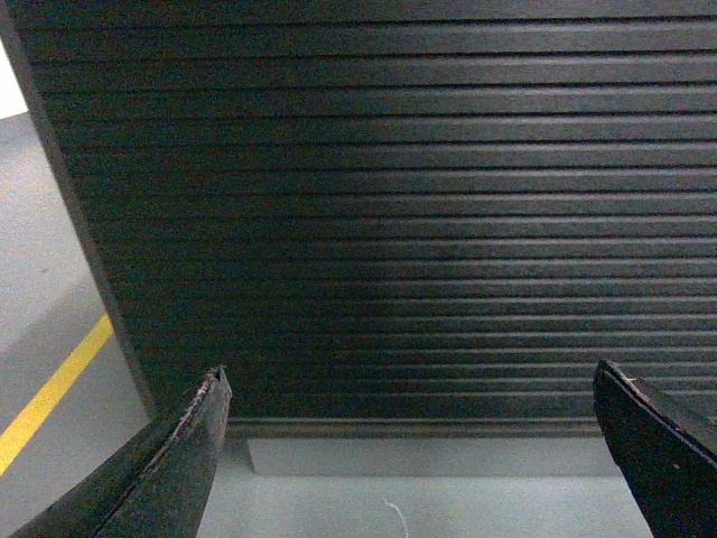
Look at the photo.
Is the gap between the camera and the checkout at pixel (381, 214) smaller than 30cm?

No.

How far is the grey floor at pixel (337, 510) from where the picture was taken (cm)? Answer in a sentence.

It's 62.3cm away.

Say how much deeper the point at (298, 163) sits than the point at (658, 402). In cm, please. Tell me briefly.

Just about 31.5cm.

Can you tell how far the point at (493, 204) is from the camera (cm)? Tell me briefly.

Around 40.9cm.

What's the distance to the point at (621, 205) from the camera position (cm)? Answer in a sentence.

That's 40.9cm.

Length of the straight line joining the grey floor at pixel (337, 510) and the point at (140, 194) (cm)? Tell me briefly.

Around 48.3cm.

